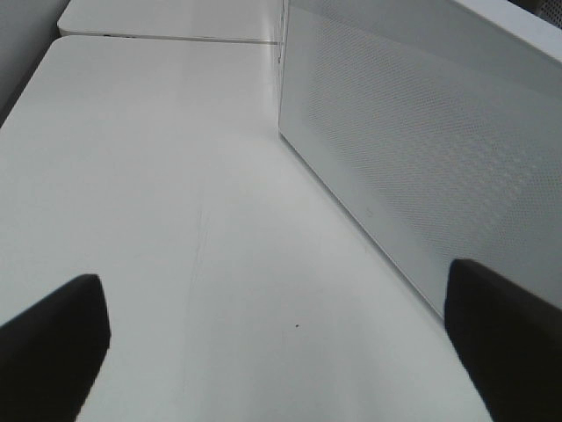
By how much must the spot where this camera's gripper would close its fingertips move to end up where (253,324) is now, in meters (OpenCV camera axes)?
(-0.023, 0.084, 0.258)

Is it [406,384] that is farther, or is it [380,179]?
[380,179]

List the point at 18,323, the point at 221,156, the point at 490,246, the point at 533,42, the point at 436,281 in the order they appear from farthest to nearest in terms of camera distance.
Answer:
the point at 221,156 → the point at 436,281 → the point at 490,246 → the point at 533,42 → the point at 18,323

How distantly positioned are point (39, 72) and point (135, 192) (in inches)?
11.16

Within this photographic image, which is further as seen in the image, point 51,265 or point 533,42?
point 51,265

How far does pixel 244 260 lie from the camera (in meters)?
0.422

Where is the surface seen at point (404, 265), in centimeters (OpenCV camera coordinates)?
(11.9, 7.0, 41.5)

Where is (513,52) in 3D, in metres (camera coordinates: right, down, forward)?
(0.133, -0.080, 0.250)

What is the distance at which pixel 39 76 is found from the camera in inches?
23.78

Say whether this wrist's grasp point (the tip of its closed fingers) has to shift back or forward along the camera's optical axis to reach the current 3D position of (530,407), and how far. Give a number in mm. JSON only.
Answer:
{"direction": "back", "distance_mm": 34}

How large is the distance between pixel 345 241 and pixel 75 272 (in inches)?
10.24

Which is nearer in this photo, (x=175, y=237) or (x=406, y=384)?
(x=406, y=384)

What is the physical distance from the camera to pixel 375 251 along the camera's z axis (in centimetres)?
43.8

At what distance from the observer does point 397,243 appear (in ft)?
1.350

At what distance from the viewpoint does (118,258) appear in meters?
0.416

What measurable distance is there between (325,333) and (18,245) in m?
0.301

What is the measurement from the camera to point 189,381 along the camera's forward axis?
34.4cm

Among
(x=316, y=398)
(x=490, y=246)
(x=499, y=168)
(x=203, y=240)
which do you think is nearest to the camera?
(x=499, y=168)

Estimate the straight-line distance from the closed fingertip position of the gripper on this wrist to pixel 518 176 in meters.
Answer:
0.218

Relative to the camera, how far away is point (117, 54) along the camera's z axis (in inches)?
25.72

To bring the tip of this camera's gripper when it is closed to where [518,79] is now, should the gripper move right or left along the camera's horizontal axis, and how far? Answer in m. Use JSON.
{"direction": "right", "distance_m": 0.138}

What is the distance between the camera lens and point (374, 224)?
17.05 inches

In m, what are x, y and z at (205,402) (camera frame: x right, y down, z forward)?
(-0.057, 0.161, 0.334)

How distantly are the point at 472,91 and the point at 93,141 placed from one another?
16.65 inches

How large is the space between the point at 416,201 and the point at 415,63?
4.46 inches

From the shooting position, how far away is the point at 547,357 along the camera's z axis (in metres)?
0.081

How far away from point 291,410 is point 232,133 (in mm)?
329
